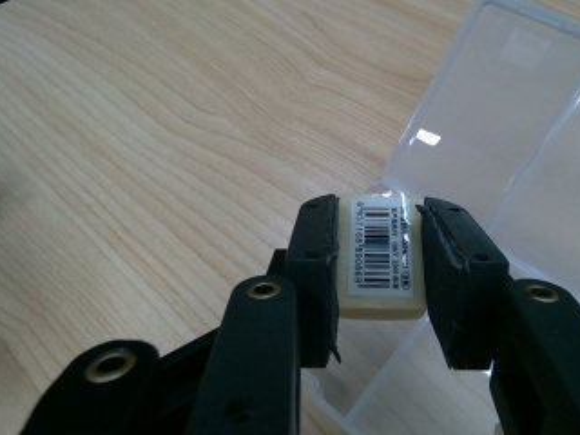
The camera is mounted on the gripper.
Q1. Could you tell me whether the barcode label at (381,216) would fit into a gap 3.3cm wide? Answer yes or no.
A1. Yes.

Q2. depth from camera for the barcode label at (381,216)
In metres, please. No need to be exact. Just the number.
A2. 0.10

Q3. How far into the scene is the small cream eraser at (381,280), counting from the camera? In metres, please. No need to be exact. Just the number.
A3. 0.09

